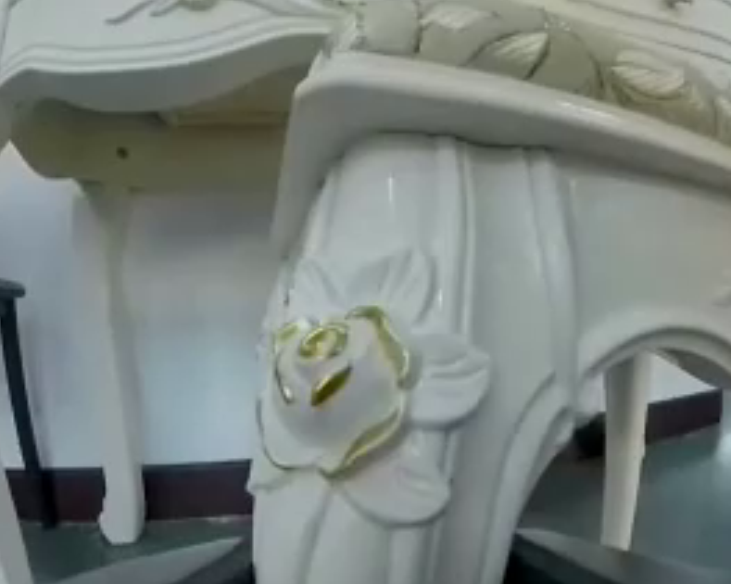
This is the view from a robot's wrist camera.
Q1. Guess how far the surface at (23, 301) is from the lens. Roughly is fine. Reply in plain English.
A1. The surface at (23, 301) sits 58 cm from the camera.

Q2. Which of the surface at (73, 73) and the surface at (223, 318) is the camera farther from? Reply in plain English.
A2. Looking at the surface at (73, 73) and the surface at (223, 318), the one further back is the surface at (223, 318).

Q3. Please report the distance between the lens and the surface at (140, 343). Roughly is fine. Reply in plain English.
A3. Measured from the camera, the surface at (140, 343) is 62 cm away.

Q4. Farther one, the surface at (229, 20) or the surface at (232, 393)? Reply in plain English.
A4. When the surface at (229, 20) and the surface at (232, 393) are compared by camera distance, the farther is the surface at (232, 393).

